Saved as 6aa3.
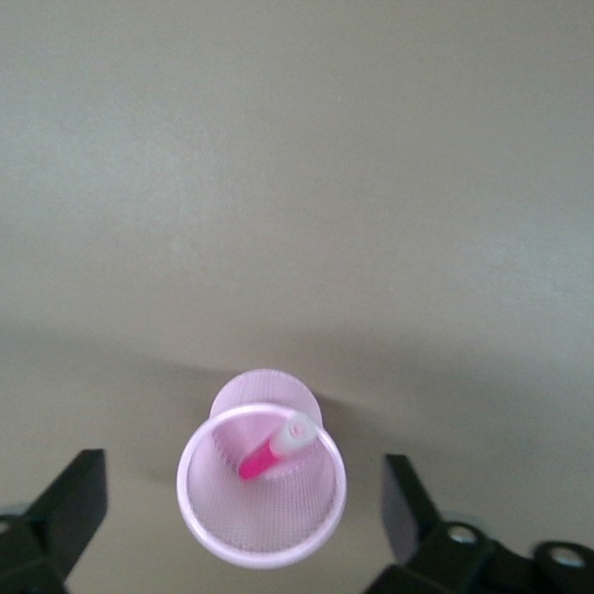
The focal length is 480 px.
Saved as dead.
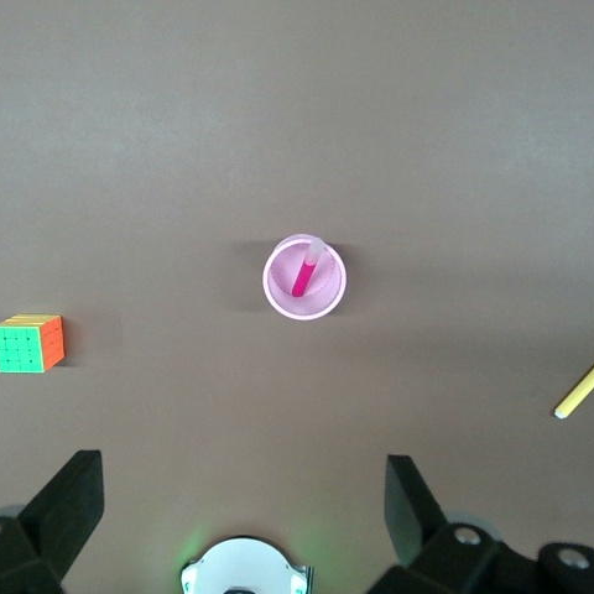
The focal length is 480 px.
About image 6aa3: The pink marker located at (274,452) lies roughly 10.3 cm from the fingertips.
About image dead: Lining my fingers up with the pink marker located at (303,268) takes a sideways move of 4.3 cm to the right.
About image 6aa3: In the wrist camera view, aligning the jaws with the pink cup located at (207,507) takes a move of 2.9 cm to the left and 6.8 cm down.
